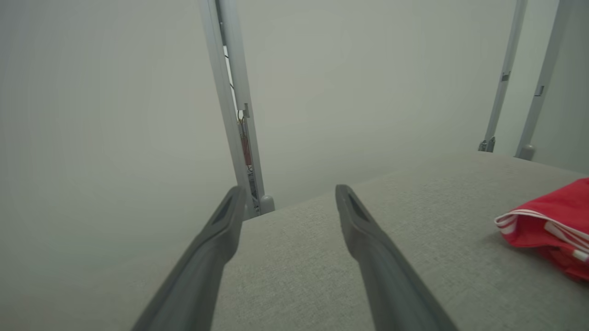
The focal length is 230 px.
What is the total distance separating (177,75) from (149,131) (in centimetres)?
13.3

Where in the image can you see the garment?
(551,225)

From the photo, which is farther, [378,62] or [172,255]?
[378,62]

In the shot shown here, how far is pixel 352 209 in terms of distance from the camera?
0.09 metres

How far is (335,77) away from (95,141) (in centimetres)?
56.7

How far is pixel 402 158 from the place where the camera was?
2.676 ft

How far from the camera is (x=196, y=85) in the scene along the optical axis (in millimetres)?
478

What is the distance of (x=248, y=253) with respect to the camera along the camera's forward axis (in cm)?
28.0

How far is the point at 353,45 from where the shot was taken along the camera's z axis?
0.59 metres

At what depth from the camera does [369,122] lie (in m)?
0.70

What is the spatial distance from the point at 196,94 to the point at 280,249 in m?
0.39

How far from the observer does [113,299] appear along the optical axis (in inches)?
9.22

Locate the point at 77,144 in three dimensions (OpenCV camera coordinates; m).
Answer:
(-0.426, -0.063, 0.426)

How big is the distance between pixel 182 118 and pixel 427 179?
1.676 ft

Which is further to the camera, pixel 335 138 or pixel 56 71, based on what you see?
pixel 335 138

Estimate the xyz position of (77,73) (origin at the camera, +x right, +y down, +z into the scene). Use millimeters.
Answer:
(-394, -188, 387)

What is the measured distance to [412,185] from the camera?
400mm

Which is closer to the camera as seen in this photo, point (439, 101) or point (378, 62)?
point (378, 62)
